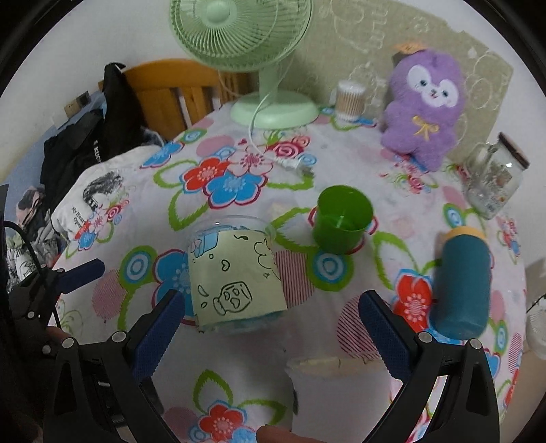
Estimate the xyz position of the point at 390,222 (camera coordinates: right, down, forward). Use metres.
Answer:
(0.141, -0.012, 0.220)

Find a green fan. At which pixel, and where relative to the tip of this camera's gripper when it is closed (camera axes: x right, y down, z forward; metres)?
[270,61], offset (-0.003, -0.277, 0.094)

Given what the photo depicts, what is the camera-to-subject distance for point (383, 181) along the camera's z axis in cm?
25.8

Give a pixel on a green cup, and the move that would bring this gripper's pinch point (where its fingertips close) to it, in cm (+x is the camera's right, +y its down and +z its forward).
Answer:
(343, 218), offset (7.4, -5.1, 8.2)

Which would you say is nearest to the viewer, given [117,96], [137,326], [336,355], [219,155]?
[137,326]

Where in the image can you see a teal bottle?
[461,283]

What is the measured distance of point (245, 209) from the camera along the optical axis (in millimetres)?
235

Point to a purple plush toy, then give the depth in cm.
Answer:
(423, 109), 21.5 cm

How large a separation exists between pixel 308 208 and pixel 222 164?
0.14 m

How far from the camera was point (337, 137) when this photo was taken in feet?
1.04

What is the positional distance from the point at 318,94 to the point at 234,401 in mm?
530

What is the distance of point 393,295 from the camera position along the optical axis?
17.3 centimetres

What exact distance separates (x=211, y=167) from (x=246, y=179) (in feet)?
0.20

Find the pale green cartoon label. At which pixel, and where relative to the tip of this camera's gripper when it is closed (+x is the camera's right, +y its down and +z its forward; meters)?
[232, 273], offset (-0.025, -0.012, -0.005)

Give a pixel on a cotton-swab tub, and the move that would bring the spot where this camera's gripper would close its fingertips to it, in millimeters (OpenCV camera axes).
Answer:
[350, 99], offset (146, -286, 187)

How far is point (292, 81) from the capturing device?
38.6 centimetres

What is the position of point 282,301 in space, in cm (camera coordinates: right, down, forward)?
(0.7, 4.5, 13.2)

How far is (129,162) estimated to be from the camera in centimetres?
47.7

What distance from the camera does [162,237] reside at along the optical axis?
8.56 inches

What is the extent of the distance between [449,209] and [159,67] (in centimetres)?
81.9

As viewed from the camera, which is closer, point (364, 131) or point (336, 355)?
point (336, 355)

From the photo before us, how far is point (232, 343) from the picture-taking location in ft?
0.52

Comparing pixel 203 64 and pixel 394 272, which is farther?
pixel 203 64
